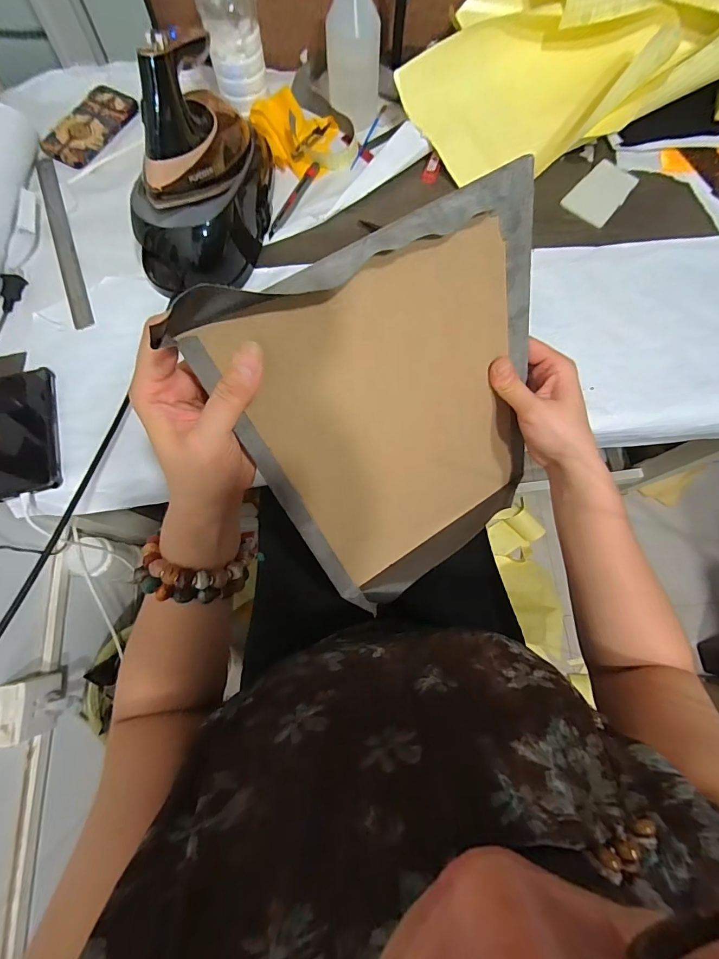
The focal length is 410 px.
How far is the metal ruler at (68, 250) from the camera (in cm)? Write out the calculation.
Edges: (40, 151), (85, 328)
Real size across the view ≈ 26.9 cm
Apparent size = √((85 − 40)² + (328 − 151)²) = 183 px
Depth = focal length × real size ÷ apparent size = 410 × 26.9 ÷ 183 = 60.3 cm
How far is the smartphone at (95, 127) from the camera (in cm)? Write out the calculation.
Edges: (122, 92), (56, 161)
Real size across the view ≈ 15.4 cm
Apparent size = √((122 − 56)² + (161 − 92)²) = 95 px
Depth = focal length × real size ÷ apparent size = 410 × 15.4 ÷ 95 = 66.5 cm
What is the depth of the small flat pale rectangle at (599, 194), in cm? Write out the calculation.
Edges: (621, 168), (577, 217)
Real size across the view ≈ 10.0 cm
Apparent size = √((621 − 577)² + (217 − 168)²) = 66 px
Depth = focal length × real size ÷ apparent size = 410 × 10.0 ÷ 66 = 62.1 cm
